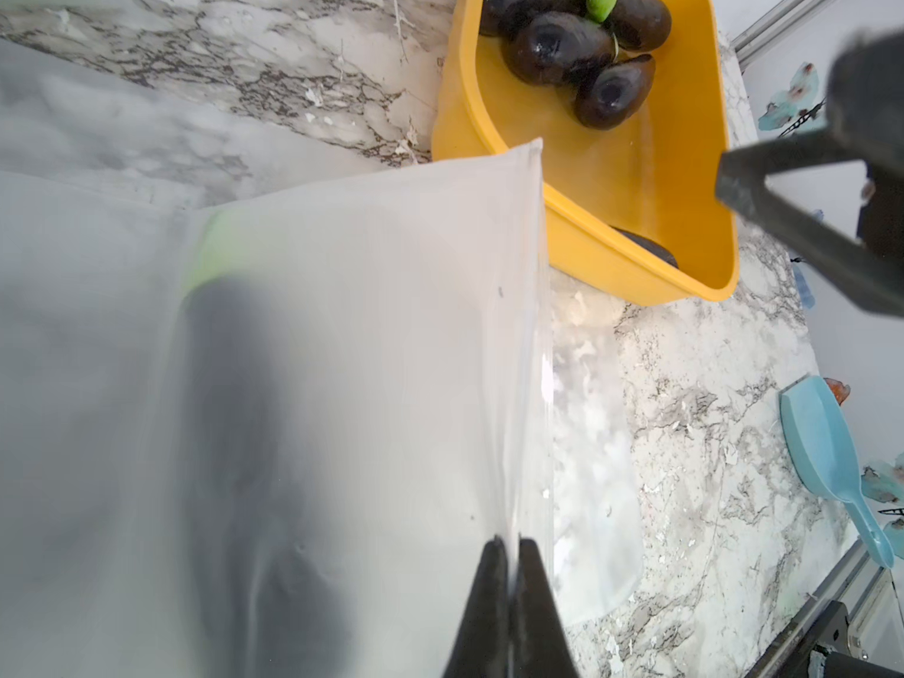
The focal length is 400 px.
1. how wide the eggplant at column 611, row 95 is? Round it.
About 4 centimetres, judging by the image.
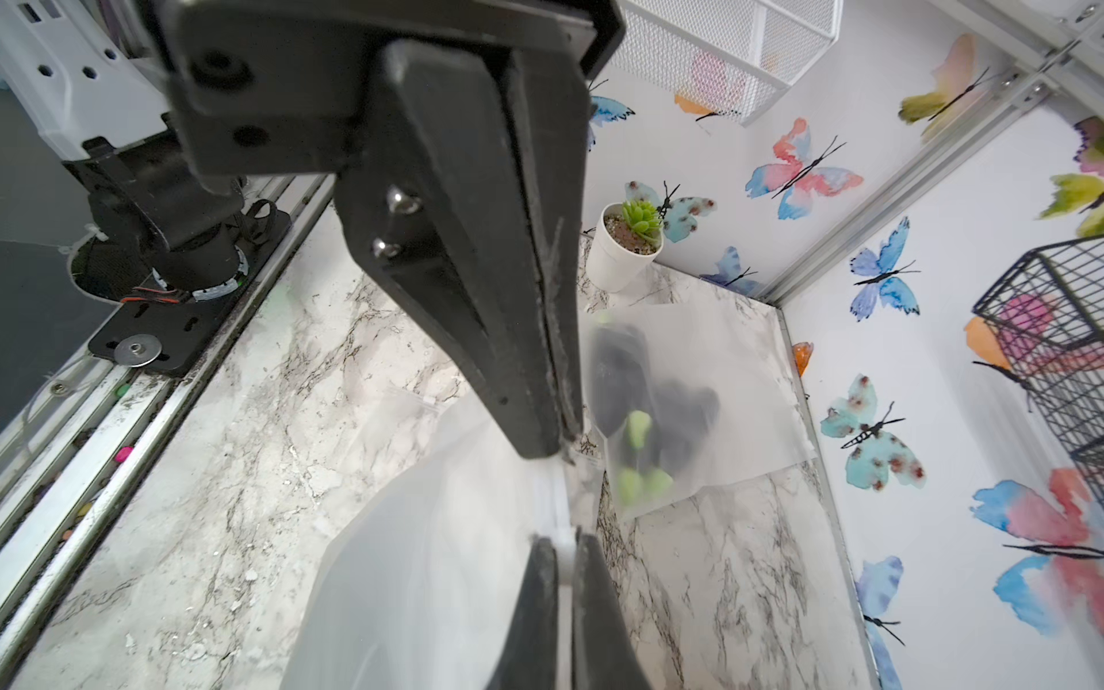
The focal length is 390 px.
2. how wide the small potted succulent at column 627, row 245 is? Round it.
About 9 centimetres, judging by the image.
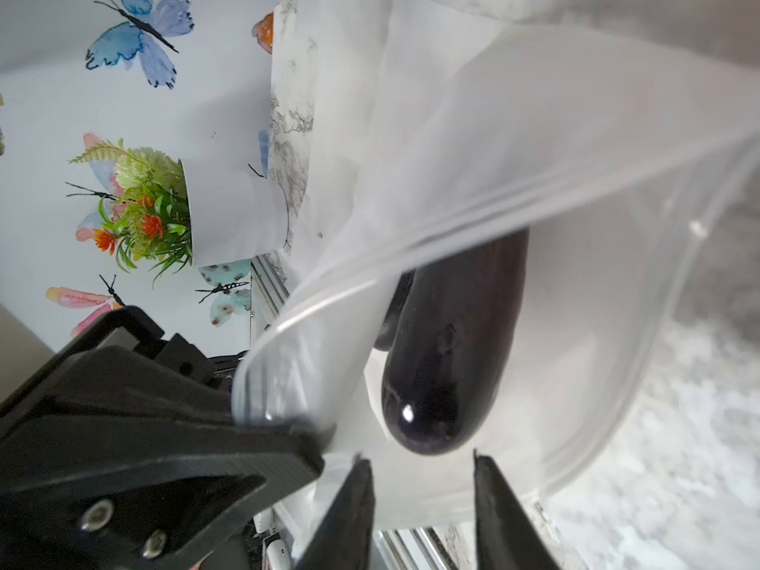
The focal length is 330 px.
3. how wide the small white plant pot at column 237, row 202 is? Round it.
About 11 centimetres, judging by the image.
